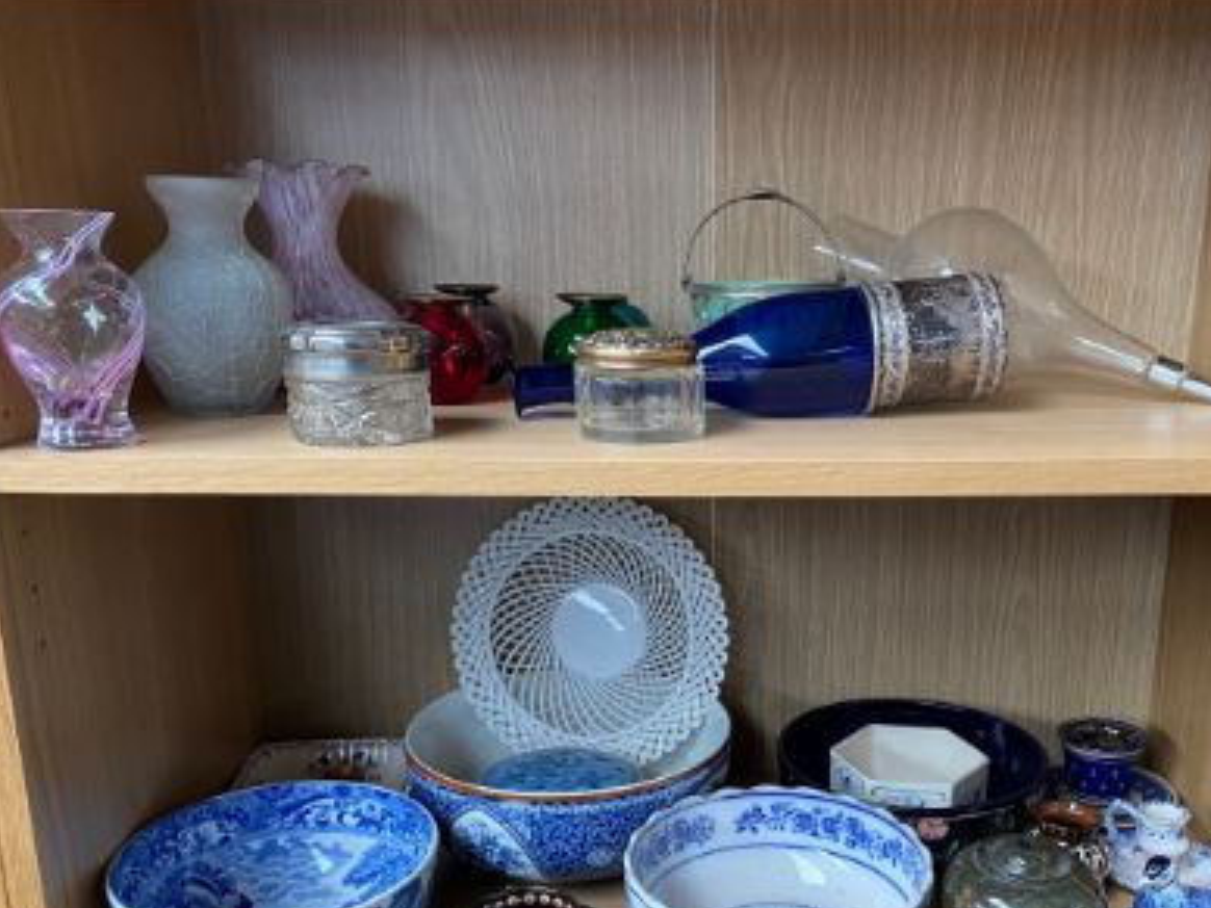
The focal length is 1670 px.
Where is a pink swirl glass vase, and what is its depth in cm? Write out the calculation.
Location: (70, 326)
Edges: (48, 210), (95, 447)
Apparent size = sqrt((95 - 48)^2 + (447 - 210)^2) = 242 px
Real size: about 13.4 cm
Depth = focal length * real size / apparent size = 1670 * 13.4 / 242 = 92.5 cm
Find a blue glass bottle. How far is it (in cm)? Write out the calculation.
Location: (841, 351)
Edges: (516, 388), (1003, 332)
Apparent size = sqrt((1003 - 516)^2 + (388 - 332)^2) = 490 px
Real size: about 29.5 cm
Depth = focal length * real size / apparent size = 1670 * 29.5 / 490 = 100.5 cm
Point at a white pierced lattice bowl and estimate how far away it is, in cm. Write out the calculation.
Location: (591, 628)
Edges: (460, 597), (725, 663)
Apparent size = sqrt((725 - 460)^2 + (663 - 597)^2) = 273 px
Real size: about 20.2 cm
Depth = focal length * real size / apparent size = 1670 * 20.2 / 273 = 123.6 cm
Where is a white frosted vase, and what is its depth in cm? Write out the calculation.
Location: (210, 301)
Edges: (198, 176), (226, 413)
Apparent size = sqrt((226 - 198)^2 + (413 - 176)^2) = 239 px
Real size: about 14.3 cm
Depth = focal length * real size / apparent size = 1670 * 14.3 / 239 = 99.9 cm
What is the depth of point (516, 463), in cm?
90.8
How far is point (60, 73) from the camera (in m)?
0.978
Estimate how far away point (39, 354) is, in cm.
91.8
